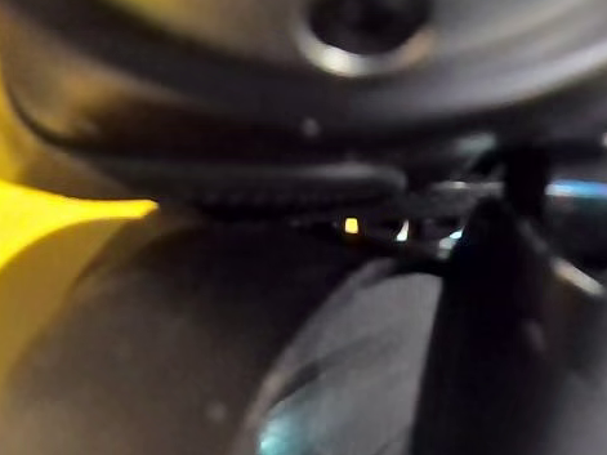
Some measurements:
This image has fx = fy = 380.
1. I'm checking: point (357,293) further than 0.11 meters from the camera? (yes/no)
No.
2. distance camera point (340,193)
6.5 centimeters.
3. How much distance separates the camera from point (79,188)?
7.6 centimeters.
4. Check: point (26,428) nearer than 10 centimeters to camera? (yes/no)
Yes.
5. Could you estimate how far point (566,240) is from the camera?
4.9 centimeters.
